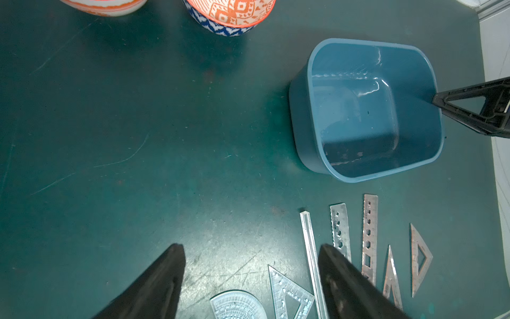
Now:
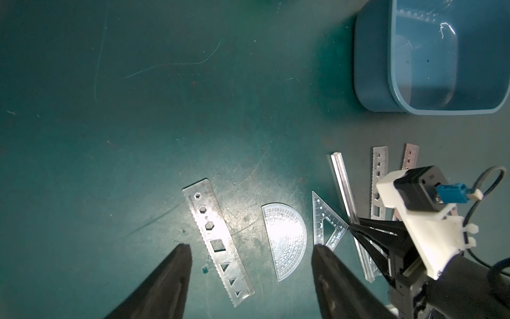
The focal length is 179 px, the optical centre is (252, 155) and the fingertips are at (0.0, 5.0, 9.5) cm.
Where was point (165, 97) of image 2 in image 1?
[85, 203]
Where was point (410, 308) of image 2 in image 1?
out of view
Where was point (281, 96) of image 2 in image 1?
[221, 175]
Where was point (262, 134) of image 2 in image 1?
[203, 219]
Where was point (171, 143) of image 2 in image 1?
[94, 252]
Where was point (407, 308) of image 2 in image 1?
out of view
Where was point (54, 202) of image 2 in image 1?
out of view
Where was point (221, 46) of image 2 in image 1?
[149, 139]
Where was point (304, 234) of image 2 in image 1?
[264, 317]
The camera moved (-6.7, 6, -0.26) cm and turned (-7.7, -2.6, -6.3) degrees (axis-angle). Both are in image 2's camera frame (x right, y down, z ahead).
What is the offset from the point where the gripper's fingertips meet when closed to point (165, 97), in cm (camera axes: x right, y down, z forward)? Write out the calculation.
In image 1: (85, 203)
Lens distortion: small
Without the rotation = (85, 203) rotated by (7.7, 2.6, 6.3) degrees = (100, 160)
Disparity in x = 100 - 165 = -65 px
Pixels from centre = 100 - 252 = -152 px
Depth = (focal length · move right - pixels from centre · move ahead) / disparity = (179 · (-6.7) - (-152) · (-0.26)) / (-65) = (-1199.3 - 39.52) / (-65) = -1238.82 / (-65) = 19.1 cm
Right of the camera ≈ -9.3 cm
Down from the camera ≈ -5.8 cm
From the fingertips = (right, down, depth) - fingertips = (-9.3, -5.8, 19.1) - (0.0, 5.0, 9.5) = (-9.3, -10.8, 9.6) cm
Between the fingers? no
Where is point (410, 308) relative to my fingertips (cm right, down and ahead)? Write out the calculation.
In image 1: out of view, so can't triangulate
Depth ≈ 17.3 cm
Right of the camera ≈ 15.3 cm
Down from the camera ≈ 13.9 cm
From the fingertips = (right, down, depth) - fingertips = (15.3, 13.9, 17.3) - (0.0, 5.0, 9.5) = (15.3, 8.9, 7.8) cm
Between the fingers? no
